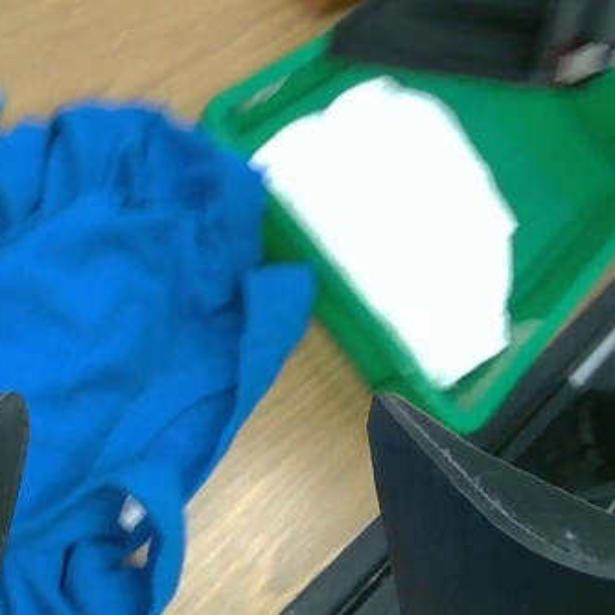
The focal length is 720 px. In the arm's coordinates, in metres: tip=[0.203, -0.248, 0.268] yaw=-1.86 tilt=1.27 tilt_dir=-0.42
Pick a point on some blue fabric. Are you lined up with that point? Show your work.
Blue fabric: at (118, 299)
Going straight down, the gripper lands at: (40, 515)
Offset right in the image ≈ 0.031 m
Offset up in the image ≈ 0.113 m
Image right, in the arm's axes = (cos(yaw), sin(yaw)) = (cos(-1.86), sin(-1.86)) = (-0.285, -0.958)
Image up, in the arm's axes = (-sin(yaw), cos(yaw)) = (0.958, -0.285)
Move = offset right * image right + offset up * image up = 0.031 * (-0.285, -0.958) + 0.113 * (0.958, -0.285) = (0.099, -0.062) m
Goal = tip + move = (0.203, -0.248) + (0.099, -0.062) = (0.302, -0.310) m
Length of the move = sqrt(0.099^2 + (-0.062)^2) = 0.117 m
Lined up (within 0.02 m)? 0.117 >= 0.02, so no
